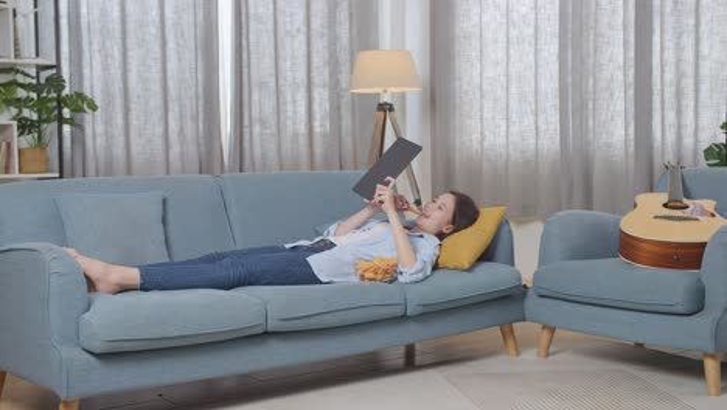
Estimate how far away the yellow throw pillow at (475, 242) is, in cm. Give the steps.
Opposite edges: (496, 206), (444, 268)
Physical size ≈ 30.5 cm
Size in pixels = √((496 − 444)² + (268 − 206)²) = 81 px
Focal length ≈ 1050 px
Distance = focal length × physical size ÷ size in pixels = 1050 × 30.5 ÷ 81 = 395.4 cm
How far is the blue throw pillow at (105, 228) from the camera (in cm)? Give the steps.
Opposite edges: (64, 228), (164, 227)
Physical size ≈ 34.1 cm
Size in pixels = √((164 − 64)² + (228 − 227)²) = 100 px
Distance = focal length × physical size ÷ size in pixels = 1050 × 34.1 ÷ 100 = 358.1 cm
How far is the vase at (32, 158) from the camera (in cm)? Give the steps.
Opposite edges: (18, 160), (48, 160)
Physical size ≈ 13.6 cm
Size in pixels = 48 − 18 = 30 px
Distance = focal length × physical size ÷ size in pixels = 1050 × 13.6 ÷ 30 = 476.0 cm
